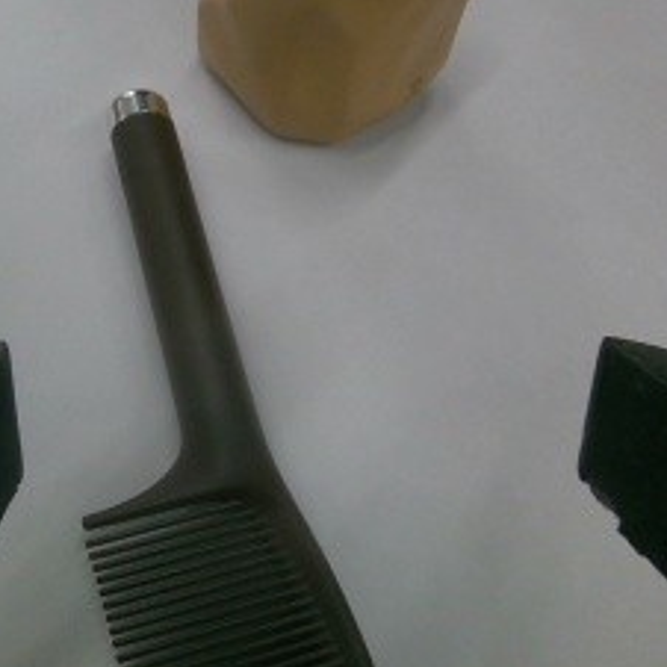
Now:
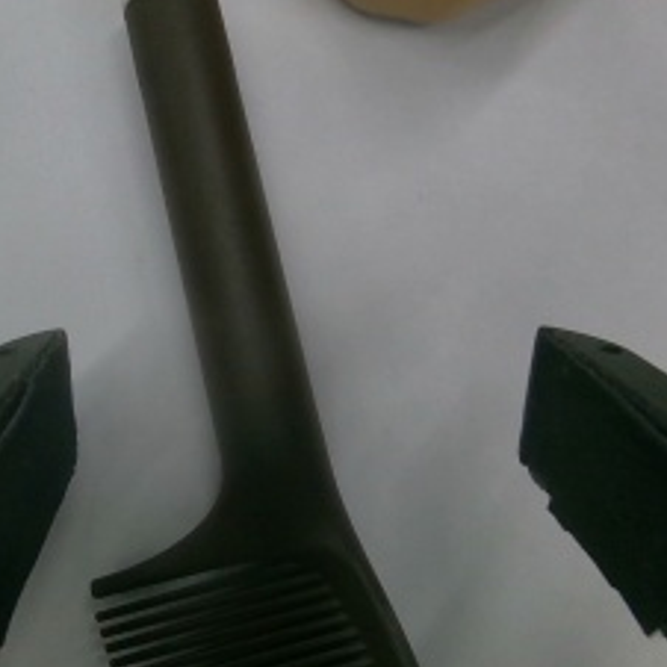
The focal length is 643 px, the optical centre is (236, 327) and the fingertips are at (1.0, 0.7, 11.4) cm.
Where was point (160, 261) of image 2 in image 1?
[135, 301]
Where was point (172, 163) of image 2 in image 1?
[143, 229]
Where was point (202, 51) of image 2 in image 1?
[163, 156]
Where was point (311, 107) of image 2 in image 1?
[244, 199]
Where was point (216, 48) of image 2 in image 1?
[174, 156]
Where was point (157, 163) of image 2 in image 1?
[133, 232]
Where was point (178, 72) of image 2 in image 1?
[147, 169]
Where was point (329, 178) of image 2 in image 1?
[259, 245]
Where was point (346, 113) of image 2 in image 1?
[271, 203]
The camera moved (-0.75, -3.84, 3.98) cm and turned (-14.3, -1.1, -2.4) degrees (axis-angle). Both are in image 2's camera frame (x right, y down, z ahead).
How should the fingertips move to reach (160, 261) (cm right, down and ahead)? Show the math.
In image 1: (135, 301)
Lens distortion: small
Corrected for the turn = (135, 301) rotated by (14.3, 1.1, 2.4) degrees = (148, 131)
Disparity in y = 131 - 261 = -130 px
Pixels from centre = 131 - 327 = -196 px
Depth = (focal length × move down - pixels from centre × move ahead) / disparity = (643 × (-3.84) - (-196) × 3.98) / (-130) = (-2469.12 - (-780.08)) / (-130) = -1689.04 / (-130) = 13.0 cm
Right of the camera = (x - centre x) × depth / focal length = (160 - 236) × 13.0 / 643 = -1.5 cm
Down from the camera = (y - centre y) × depth / focal length = (261 - 327) × 13.0 / 643 = -1.3 cm
Offset = (right, down, depth) - fingertips = (-1.5, -1.3, 13.0) - (1.0, 0.7, 11.4) = (-2.5, -2.0, 1.6) cm
Between the fingers? no
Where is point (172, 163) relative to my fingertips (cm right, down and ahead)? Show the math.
In image 1: (143, 229)
Lens distortion: small
Corrected for the turn = (143, 229) rotated by (14.3, 1.1, 2.4) degrees = (157, 51)
Disparity in y = 51 - 163 = -112 px
Pixels from centre = 51 - 327 = -276 px
Depth = (focal length × move down - pixels from centre × move ahead) / disparity = (643 × (-3.84) - (-276) × 3.98) / (-112) = (-2469.12 - (-1098.48)) / (-112) = -1370.64 / (-112) = 12.2 cm
Right of the camera = (x - centre x) × depth / focal length = (172 - 236) × 12.2 / 643 = -1.2 cm
Down from the camera = (y - centre y) × depth / focal length = (163 - 327) × 12.2 / 643 = -3.1 cm
Offset = (right, down, depth) - fingertips = (-1.2, -3.1, 12.2) - (1.0, 0.7, 11.4) = (-2.2, -3.8, 0.8) cm
Between the fingers? no
